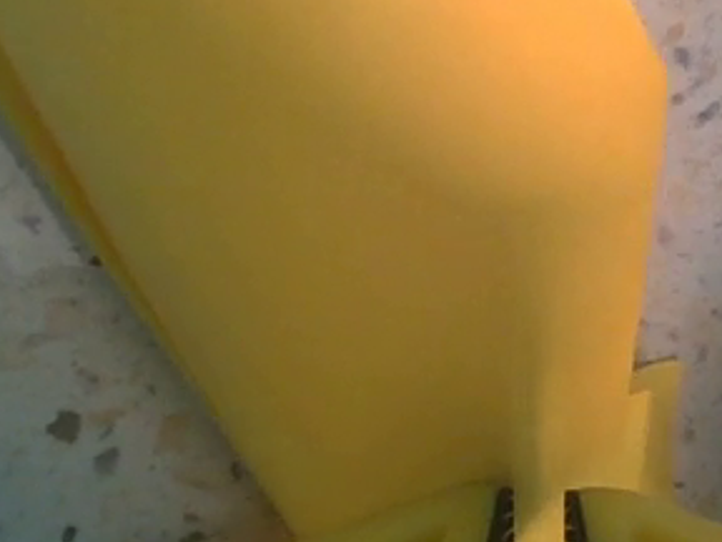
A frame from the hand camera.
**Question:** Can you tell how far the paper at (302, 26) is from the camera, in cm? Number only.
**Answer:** 6.8

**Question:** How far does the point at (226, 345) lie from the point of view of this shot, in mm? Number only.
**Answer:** 75

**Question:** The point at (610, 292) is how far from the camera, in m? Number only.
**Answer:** 0.091

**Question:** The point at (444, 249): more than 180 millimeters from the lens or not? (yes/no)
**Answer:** no

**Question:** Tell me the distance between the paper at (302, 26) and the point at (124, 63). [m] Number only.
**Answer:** 0.012

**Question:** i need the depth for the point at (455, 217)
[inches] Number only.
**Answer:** 3.0

